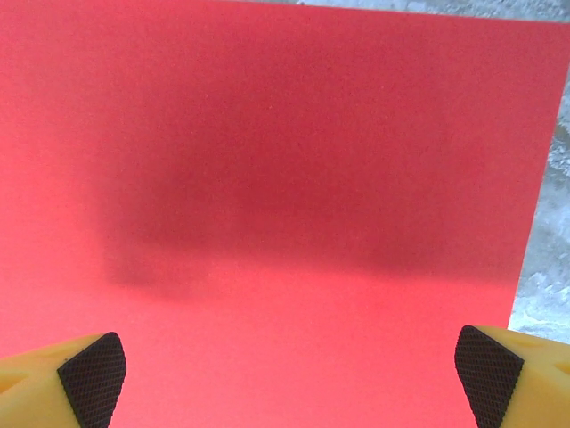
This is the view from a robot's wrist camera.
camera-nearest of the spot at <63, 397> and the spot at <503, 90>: the spot at <63, 397>
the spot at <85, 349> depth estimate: 79 mm
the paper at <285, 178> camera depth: 110 mm
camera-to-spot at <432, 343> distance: 127 mm
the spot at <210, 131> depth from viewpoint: 106 mm
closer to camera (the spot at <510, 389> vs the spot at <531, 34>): the spot at <510, 389>
